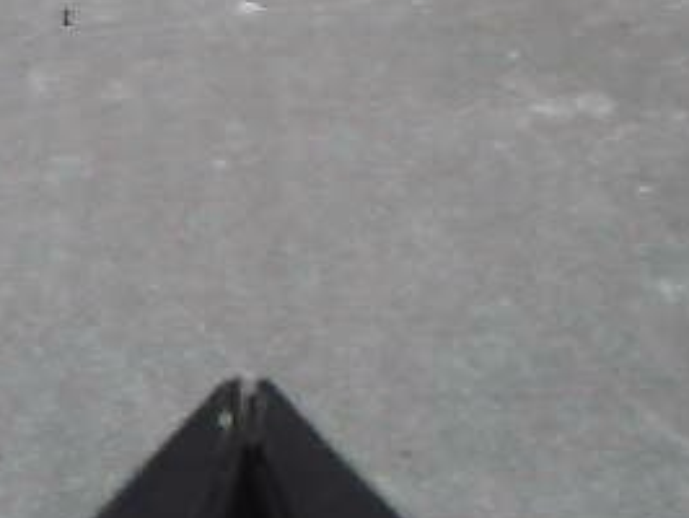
Which has the larger distance to the camera, point <156, 348> or point <361, 60>? Answer in a sentence.
=> The farther one is point <361, 60>.
I need the actual distance from point <340, 125> to point <361, 60>, not the on-screen one. Answer in a sentence.
=> The distance is about 5.0 centimetres.
depth from camera for point <115, 337>
Tell me briefly.
=> Looks like 31.1 centimetres.
depth from camera for point <68, 457>
Tell me briefly.
=> 27.6 centimetres, roughly.
